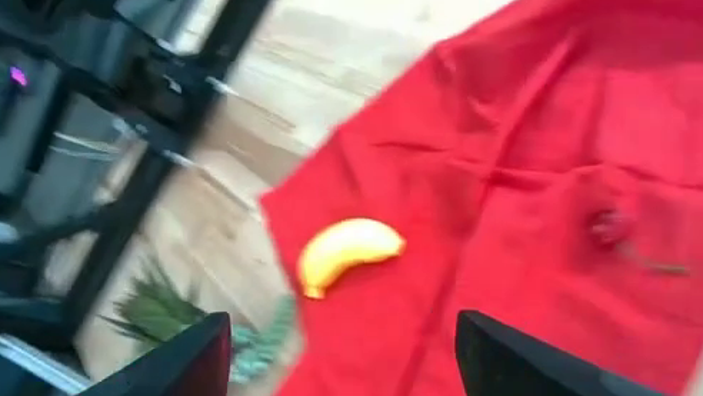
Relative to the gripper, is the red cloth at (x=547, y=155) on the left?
No
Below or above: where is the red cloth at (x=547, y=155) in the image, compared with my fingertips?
Above
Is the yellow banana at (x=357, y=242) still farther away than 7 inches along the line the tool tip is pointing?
Yes
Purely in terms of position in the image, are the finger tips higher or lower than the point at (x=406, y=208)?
Lower
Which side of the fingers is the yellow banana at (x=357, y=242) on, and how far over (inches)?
Right by 1.2 inches
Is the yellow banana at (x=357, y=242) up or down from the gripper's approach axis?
Down
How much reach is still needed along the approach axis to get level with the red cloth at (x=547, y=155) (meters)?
0.213 meters
